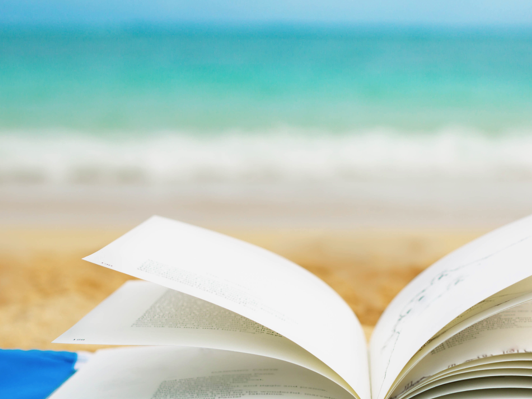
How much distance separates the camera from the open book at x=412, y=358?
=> 298 millimeters.
